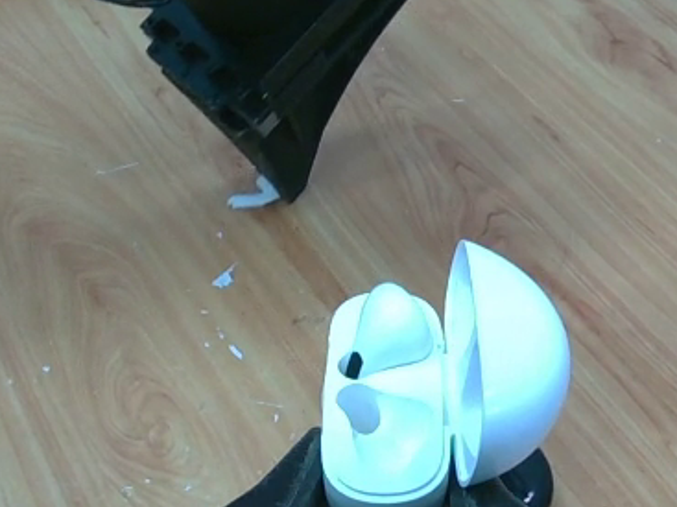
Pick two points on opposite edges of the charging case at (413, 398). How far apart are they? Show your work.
True span ≈ 4.5 cm
Opposite edges: (323, 474), (542, 290)
Span in the image = √((542 - 323)² + (474 - 290)²) = 286 px
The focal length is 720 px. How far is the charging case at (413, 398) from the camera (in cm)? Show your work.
Distance from the camera = focal length × true span / span in the image = 720 × 4.5 / 286 = 11.3 cm
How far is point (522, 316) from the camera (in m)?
0.112
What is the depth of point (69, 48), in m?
0.417
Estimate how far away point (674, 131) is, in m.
0.446
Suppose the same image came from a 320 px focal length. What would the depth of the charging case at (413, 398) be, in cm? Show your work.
Distance from the camera = focal length × true span / span in the image = 320 × 4.5 / 286 = 5.0 cm
